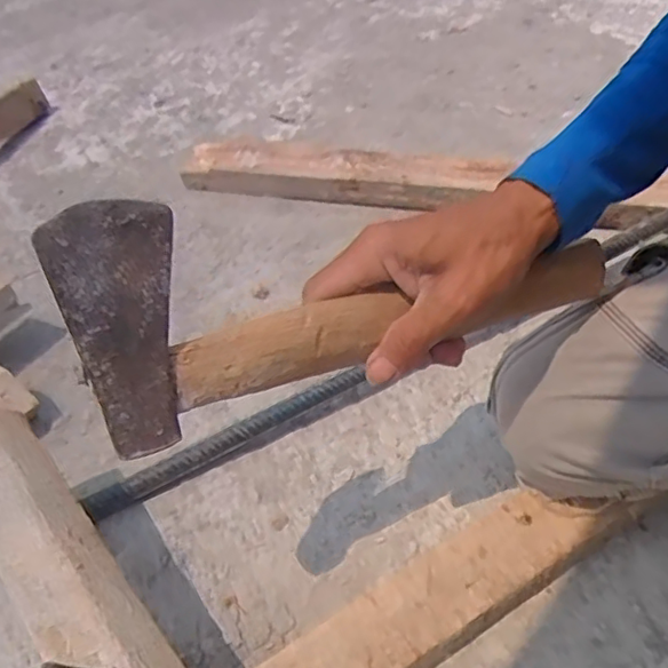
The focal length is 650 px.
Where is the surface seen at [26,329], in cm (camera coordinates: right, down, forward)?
(-32.8, -0.4, 69.1)

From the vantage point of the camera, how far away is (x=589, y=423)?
0.413m

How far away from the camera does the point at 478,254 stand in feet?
1.106

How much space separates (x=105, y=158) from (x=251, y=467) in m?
0.594

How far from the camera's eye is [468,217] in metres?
0.346

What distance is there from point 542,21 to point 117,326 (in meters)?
1.182

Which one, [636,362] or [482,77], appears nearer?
[636,362]

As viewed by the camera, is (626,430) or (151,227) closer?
(151,227)

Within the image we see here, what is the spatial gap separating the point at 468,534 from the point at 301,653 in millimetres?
142

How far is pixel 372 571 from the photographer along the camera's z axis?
0.489 meters

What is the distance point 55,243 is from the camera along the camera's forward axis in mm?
276

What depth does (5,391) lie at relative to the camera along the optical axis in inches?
22.30

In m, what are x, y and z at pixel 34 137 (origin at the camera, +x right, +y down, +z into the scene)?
(-0.451, -0.296, 0.974)

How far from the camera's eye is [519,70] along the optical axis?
3.473 feet

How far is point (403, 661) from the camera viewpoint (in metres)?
0.406

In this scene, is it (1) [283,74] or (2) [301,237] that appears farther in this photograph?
(1) [283,74]

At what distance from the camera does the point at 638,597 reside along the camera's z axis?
46.7cm

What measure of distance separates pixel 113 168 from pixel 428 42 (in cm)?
59.2

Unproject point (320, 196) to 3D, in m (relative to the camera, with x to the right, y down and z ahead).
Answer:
(-0.017, -0.175, 0.823)

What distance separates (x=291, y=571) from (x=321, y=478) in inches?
3.28

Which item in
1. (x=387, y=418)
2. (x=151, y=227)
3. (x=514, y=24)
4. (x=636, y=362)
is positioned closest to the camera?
(x=151, y=227)

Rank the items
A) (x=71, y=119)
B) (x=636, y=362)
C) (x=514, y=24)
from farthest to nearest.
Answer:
(x=514, y=24)
(x=71, y=119)
(x=636, y=362)

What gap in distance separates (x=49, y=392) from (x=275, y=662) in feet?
1.156
